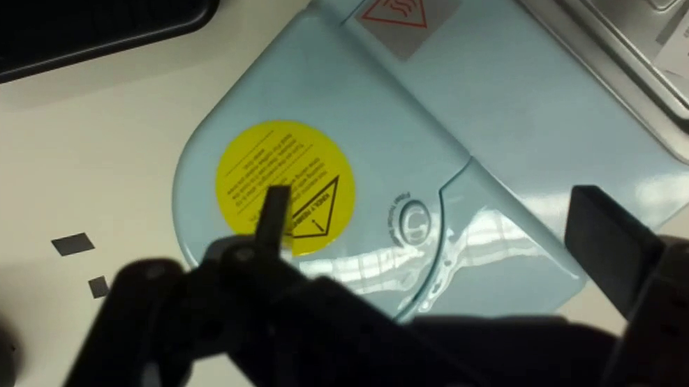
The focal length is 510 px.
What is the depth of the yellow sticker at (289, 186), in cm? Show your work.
Real size ≈ 6.5 cm
Opposite edges: (219, 159), (352, 210)
Size in the image = √((352 − 219)² + (210 − 159)²) = 142 px
Distance = focal length × real size ÷ size in the image = 510 × 6.5 ÷ 142 = 23.3 cm
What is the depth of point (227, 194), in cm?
23.7
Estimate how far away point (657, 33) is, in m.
0.212
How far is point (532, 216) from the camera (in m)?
0.226
